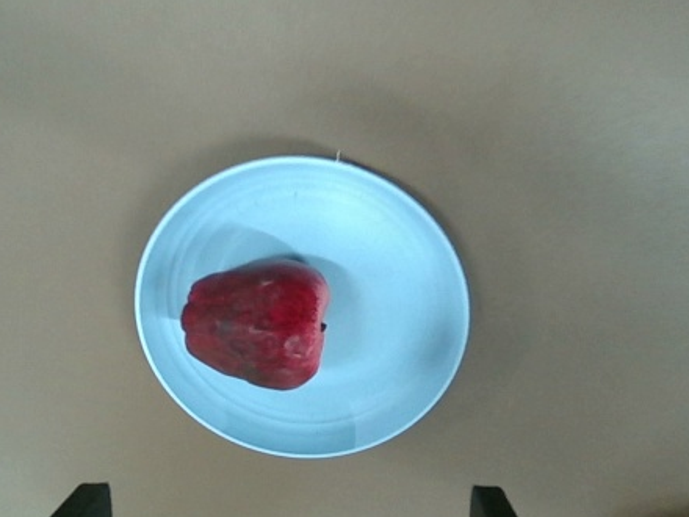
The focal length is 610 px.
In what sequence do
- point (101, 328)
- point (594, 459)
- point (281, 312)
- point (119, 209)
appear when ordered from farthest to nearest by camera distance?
1. point (594, 459)
2. point (101, 328)
3. point (119, 209)
4. point (281, 312)

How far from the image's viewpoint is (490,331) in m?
0.39

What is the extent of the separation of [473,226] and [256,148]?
0.441 ft

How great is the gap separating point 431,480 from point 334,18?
1.026 feet

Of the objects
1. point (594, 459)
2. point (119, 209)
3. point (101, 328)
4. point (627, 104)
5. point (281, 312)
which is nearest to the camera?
point (281, 312)

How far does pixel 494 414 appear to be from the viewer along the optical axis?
0.41m

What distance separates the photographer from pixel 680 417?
40.8cm

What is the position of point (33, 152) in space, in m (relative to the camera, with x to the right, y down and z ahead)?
(-0.180, -0.061, 0.349)

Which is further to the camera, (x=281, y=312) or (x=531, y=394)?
(x=531, y=394)

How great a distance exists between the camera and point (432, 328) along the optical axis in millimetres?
375

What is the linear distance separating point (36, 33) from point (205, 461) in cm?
29.4

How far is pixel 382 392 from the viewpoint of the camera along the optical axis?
0.39 m

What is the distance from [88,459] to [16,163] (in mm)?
218

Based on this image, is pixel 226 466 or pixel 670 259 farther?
pixel 226 466

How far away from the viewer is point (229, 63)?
0.33 metres

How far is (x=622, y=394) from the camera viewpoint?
0.40 m

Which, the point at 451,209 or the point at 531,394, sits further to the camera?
the point at 531,394

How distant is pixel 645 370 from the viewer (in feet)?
1.30

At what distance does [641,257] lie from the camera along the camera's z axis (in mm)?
367

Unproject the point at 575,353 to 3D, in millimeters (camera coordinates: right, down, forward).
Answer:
(149, 61, 391)

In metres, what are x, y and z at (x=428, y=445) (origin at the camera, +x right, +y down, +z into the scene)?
(0.059, 0.131, 0.420)

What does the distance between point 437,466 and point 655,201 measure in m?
0.23

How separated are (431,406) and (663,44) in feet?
0.78
